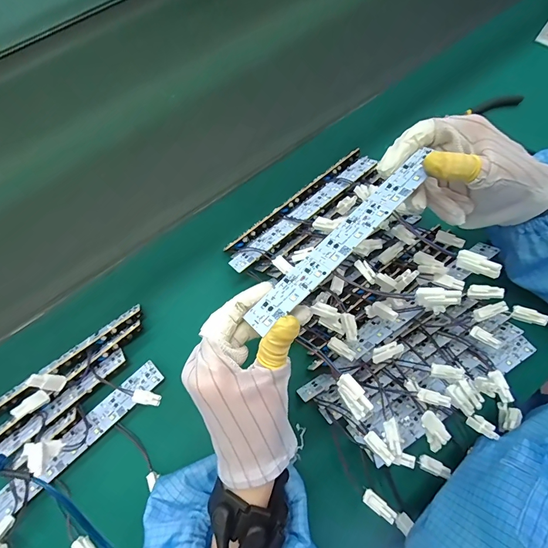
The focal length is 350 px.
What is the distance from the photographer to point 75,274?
50.6cm

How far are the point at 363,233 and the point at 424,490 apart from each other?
0.242m

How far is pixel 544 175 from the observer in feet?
0.868

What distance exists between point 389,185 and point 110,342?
0.288m

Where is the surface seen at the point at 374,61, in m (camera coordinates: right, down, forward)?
(0.354, -0.749, 1.234)

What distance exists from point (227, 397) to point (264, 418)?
0.097ft

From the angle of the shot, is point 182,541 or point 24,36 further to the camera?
point 24,36

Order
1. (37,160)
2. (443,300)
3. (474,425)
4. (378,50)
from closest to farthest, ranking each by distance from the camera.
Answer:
(443,300), (474,425), (37,160), (378,50)

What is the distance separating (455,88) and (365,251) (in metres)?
0.461

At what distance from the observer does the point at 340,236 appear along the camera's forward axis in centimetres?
25.1

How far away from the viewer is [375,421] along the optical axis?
1.037 feet

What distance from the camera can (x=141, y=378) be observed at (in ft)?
1.095

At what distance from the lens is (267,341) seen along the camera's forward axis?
0.719 feet

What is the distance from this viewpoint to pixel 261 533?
0.721 feet

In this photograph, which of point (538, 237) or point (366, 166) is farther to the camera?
point (366, 166)

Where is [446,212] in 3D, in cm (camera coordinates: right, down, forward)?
(14.0, -5.0, 28.5)

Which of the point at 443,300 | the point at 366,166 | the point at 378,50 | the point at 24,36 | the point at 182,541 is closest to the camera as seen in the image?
the point at 443,300

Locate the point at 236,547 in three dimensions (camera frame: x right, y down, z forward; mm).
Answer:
(-24, 174, 224)

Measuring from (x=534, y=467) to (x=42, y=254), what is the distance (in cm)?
57.0

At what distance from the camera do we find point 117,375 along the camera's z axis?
33.3 centimetres

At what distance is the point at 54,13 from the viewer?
0.629 meters

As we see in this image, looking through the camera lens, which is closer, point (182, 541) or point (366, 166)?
point (182, 541)

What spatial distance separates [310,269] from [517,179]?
16.7 centimetres
